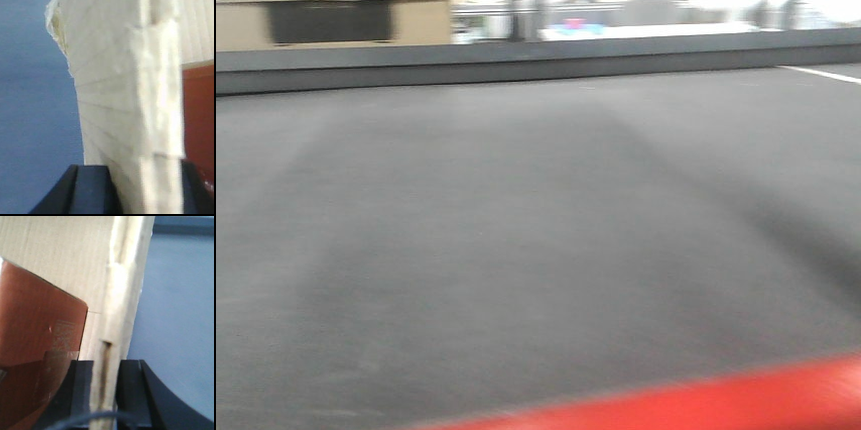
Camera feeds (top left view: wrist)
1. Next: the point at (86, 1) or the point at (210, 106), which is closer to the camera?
The point at (86, 1).
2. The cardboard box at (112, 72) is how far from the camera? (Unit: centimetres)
Roughly 10.4cm.
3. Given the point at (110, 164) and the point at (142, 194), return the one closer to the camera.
The point at (142, 194).
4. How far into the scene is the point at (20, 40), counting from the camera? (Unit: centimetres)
Roughly 62.9cm.
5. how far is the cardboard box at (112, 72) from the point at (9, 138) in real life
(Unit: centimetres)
Roughly 49.0cm.
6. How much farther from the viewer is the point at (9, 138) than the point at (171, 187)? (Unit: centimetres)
Roughly 48.6cm.
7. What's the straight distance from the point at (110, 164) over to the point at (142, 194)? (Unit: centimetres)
Roughly 2.9cm.
